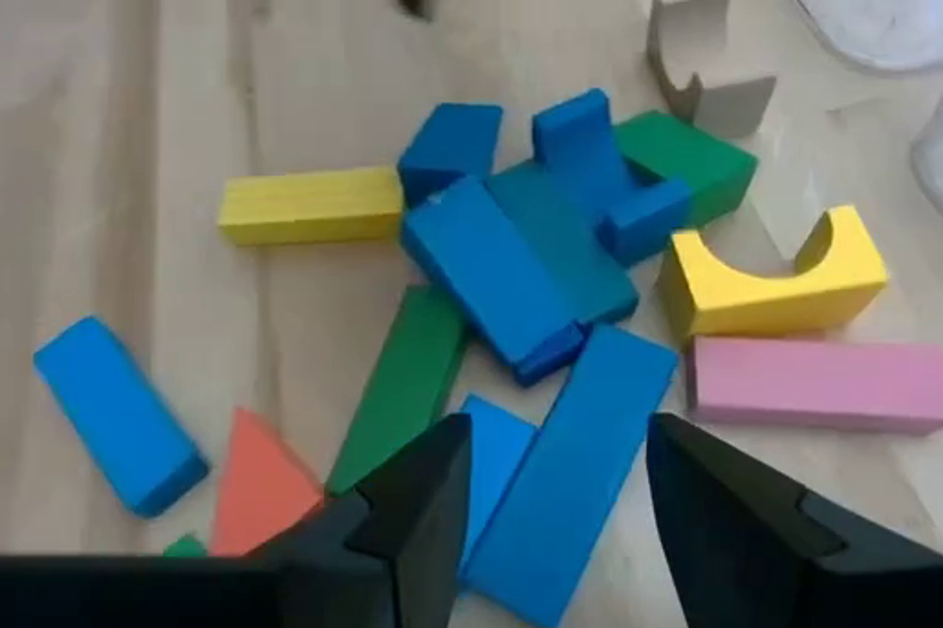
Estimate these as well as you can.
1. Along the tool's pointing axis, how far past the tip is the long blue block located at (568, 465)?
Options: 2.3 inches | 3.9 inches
2.3 inches
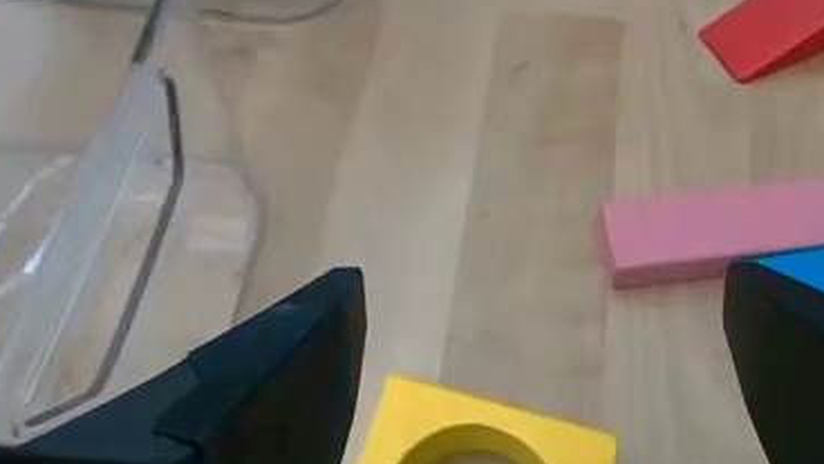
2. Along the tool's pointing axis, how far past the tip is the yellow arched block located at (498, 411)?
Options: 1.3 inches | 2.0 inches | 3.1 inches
2.0 inches
